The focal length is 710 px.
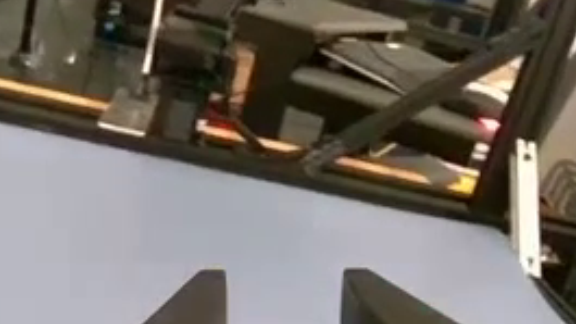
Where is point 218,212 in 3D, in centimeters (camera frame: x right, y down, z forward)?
(-6.6, 4.7, 65.4)

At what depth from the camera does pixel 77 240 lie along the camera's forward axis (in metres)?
0.522

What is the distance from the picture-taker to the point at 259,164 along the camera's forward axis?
776 millimetres

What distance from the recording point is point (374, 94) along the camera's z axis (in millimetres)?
1132

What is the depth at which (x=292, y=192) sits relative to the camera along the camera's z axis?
759 mm

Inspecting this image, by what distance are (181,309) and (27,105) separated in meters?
0.739

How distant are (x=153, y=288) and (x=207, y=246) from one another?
0.094 meters

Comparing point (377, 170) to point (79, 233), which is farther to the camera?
point (377, 170)

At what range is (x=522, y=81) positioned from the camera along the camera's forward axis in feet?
2.605

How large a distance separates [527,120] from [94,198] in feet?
1.564

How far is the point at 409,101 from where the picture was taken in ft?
2.587

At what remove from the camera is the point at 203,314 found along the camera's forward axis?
0.282 feet

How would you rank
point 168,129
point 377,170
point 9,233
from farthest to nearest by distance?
point 377,170
point 168,129
point 9,233

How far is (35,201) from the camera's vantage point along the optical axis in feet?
1.852

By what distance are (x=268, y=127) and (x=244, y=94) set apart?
2.67 inches

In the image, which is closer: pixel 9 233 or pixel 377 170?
pixel 9 233

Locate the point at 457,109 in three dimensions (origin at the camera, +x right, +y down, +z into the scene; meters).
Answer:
(0.253, -0.078, 1.103)

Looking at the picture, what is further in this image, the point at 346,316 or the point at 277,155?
the point at 277,155

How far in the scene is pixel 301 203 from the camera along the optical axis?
736 millimetres

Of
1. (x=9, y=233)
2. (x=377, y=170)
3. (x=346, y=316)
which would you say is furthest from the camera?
(x=377, y=170)

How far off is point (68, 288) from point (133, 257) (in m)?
0.074

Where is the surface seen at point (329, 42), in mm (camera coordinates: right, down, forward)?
(67, -204, 1224)

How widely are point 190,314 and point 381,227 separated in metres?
0.663
